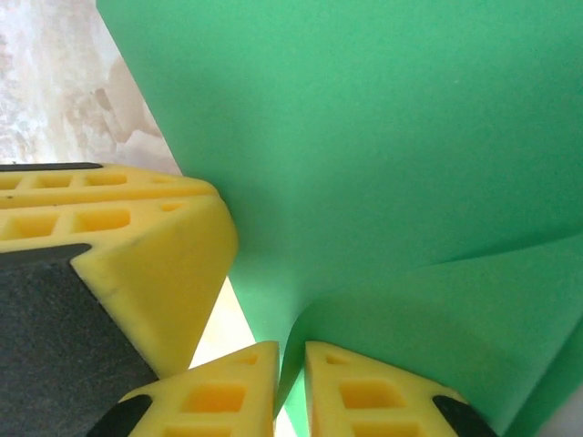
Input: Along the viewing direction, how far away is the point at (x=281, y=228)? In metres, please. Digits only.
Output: 0.086
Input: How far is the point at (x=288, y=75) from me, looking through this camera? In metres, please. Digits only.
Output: 0.072
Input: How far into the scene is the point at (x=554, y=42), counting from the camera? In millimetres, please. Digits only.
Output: 44
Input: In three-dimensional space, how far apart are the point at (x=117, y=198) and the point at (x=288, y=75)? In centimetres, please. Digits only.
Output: 4.8
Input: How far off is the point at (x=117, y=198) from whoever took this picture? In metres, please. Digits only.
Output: 0.083
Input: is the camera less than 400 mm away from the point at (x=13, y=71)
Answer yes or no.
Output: yes
